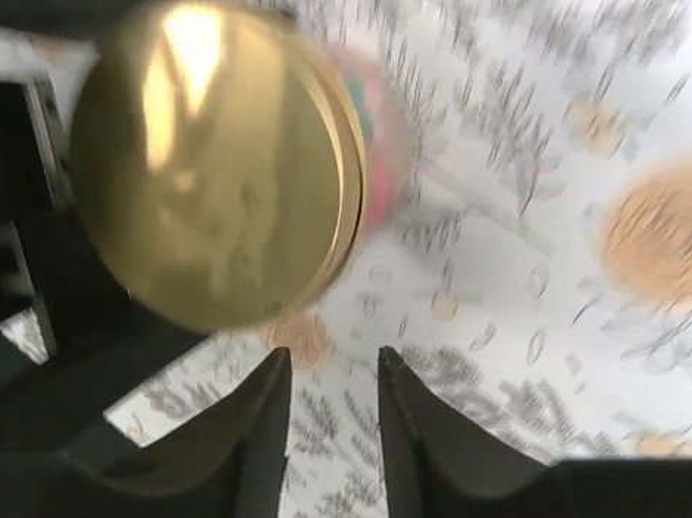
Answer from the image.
Is the point at (675, 332) nearer to the point the photo was taken from than the point at (309, 515)? Reply YES or NO.
Answer: YES
Estimate how far from the lens the point at (96, 323) is. Answer in centimeters. Answer in a sentence.
Answer: The point at (96, 323) has a depth from the camera of 18.5 cm.
How far apart, point to point, are the point at (159, 461) and the point at (517, 69) (centimeters)? Answer in a sentence.
Answer: In the real scene, the point at (159, 461) and the point at (517, 69) are separated by 15.2 cm, point to point.
Okay, the point at (517, 69) versus the point at (159, 461): which one's closer to the camera? Answer in a sentence.
Answer: From the camera's viewpoint, the closer of the point at (517, 69) and the point at (159, 461) is the point at (159, 461).
Which one is less deep in the scene, the point at (594, 319) or the point at (140, 138)? Answer in a sentence.
Answer: For the point at (594, 319) versus the point at (140, 138), closer to the camera is the point at (140, 138).
